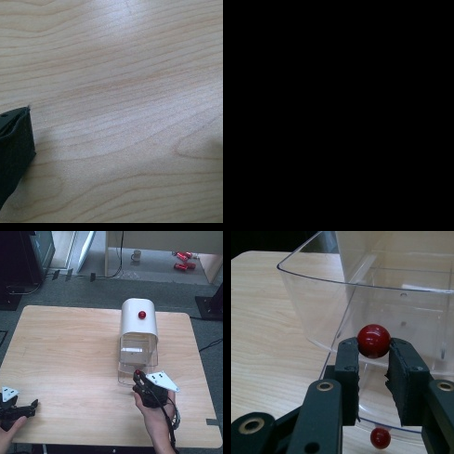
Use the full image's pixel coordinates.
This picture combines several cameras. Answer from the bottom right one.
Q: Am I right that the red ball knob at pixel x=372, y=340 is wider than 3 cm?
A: No
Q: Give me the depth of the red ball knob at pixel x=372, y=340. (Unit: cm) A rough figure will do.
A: Its depth is about 10 cm.
